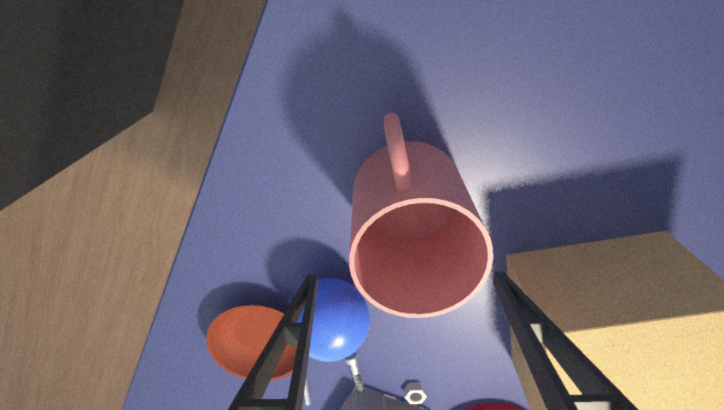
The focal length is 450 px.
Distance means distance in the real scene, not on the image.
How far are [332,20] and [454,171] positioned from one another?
0.13 m

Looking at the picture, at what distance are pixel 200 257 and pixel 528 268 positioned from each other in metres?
0.27

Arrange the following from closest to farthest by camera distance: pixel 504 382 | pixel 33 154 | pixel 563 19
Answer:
1. pixel 563 19
2. pixel 504 382
3. pixel 33 154

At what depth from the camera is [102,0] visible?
0.74 metres

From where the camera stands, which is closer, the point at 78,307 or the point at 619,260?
the point at 619,260

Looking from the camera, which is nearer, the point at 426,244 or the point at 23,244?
the point at 426,244

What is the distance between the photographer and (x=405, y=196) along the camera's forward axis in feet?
0.85

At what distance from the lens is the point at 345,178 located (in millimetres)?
355

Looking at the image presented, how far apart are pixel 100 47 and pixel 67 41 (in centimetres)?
10.8

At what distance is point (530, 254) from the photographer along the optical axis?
380 millimetres

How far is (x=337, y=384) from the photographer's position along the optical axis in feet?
1.50

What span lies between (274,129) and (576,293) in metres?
0.25

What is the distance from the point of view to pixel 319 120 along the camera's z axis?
0.33m

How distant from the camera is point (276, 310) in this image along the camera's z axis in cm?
39.0

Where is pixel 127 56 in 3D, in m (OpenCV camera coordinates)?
(-0.475, -0.300, 0.917)

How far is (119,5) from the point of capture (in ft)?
2.61

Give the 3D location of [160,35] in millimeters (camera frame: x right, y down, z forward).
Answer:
(-462, -388, 1037)
